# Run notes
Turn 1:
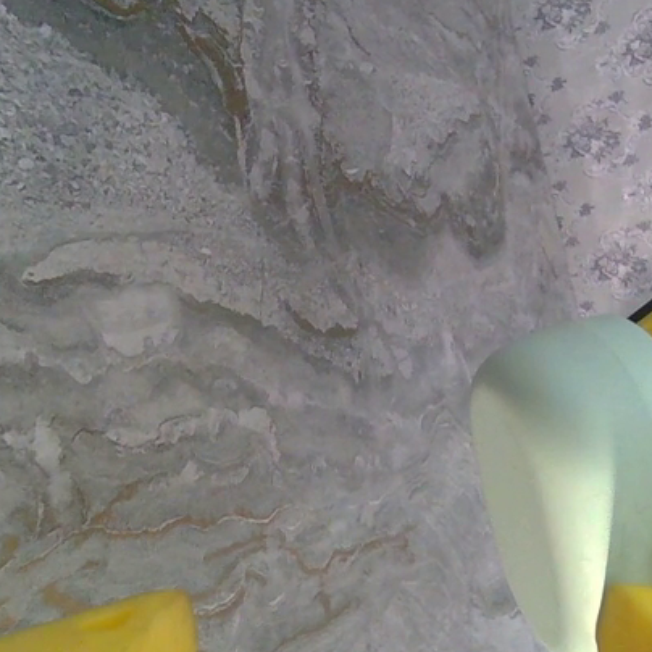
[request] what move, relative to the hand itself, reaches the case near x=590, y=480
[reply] Right: 2.7 cm; up: 2.1 cm; forward: 0.5 cm
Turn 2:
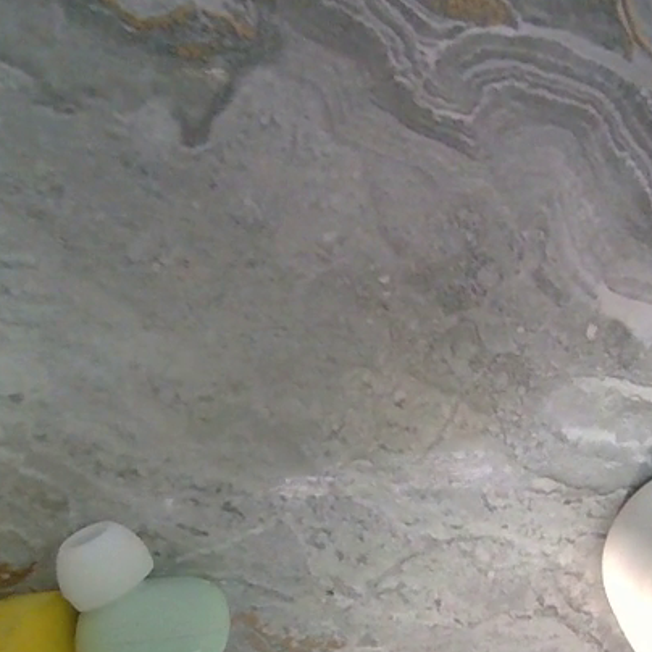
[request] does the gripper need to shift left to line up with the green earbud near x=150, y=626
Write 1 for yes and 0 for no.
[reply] 1
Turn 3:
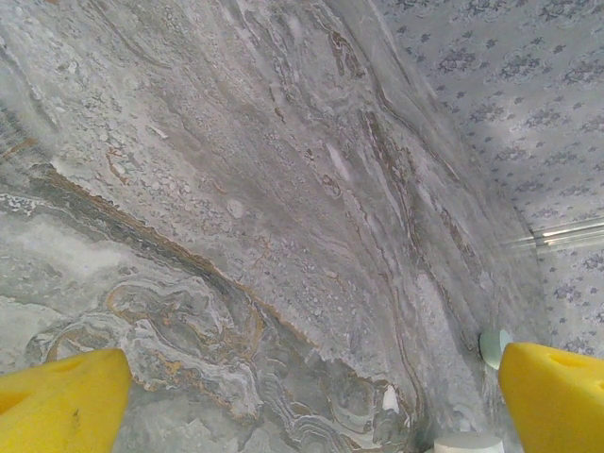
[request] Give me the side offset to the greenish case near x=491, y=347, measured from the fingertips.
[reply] Right: 20.0 cm
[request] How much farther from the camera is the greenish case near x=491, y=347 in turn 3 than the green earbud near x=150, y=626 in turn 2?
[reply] 31.4 cm
